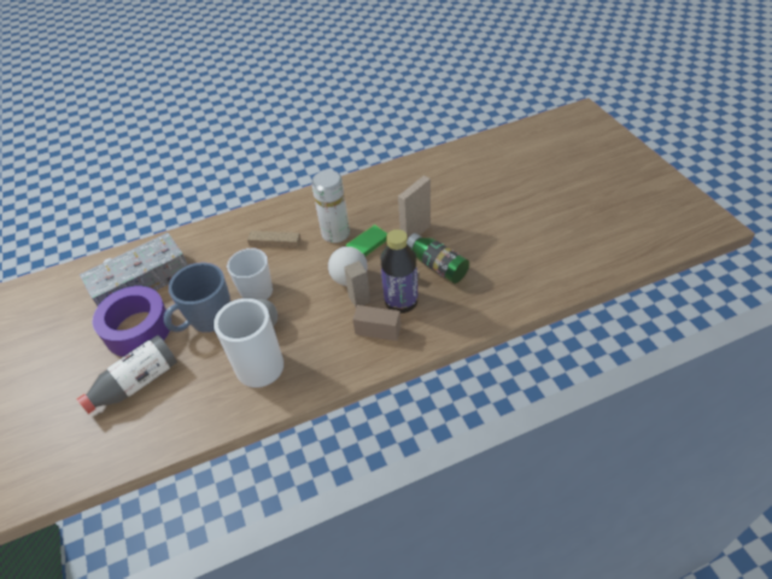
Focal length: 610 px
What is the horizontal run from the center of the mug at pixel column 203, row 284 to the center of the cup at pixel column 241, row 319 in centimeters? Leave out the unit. 14.7
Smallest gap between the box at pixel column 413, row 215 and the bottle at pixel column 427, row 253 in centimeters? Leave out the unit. 1.4
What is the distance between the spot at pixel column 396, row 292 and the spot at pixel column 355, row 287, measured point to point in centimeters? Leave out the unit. 6.8
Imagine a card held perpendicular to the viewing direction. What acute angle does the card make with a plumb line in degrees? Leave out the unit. 49
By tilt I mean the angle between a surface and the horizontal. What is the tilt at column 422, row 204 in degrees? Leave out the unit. 90
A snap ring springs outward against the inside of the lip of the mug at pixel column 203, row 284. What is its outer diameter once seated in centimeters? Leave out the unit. 8.0
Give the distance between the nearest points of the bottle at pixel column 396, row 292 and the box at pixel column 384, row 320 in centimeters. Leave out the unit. 2.6
